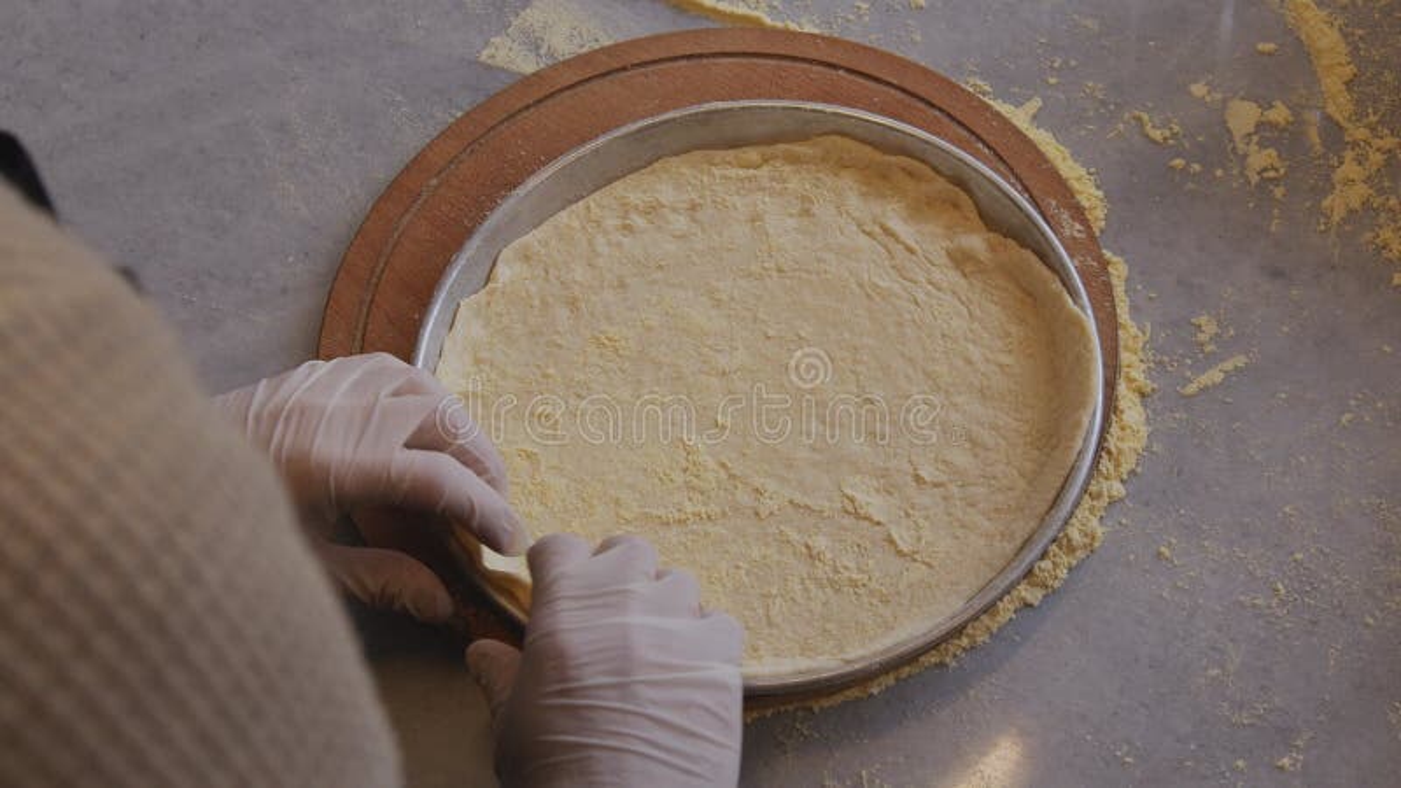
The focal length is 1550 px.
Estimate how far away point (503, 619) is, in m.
0.689
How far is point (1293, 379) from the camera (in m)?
0.740
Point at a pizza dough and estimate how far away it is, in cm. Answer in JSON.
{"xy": [785, 389], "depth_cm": 70.6}
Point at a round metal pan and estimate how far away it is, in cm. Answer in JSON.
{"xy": [755, 132], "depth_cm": 75.9}
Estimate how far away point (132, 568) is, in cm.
38.4
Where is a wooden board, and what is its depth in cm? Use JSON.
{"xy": [634, 93], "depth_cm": 80.5}
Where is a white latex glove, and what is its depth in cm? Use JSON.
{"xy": [377, 470], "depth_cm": 66.0}
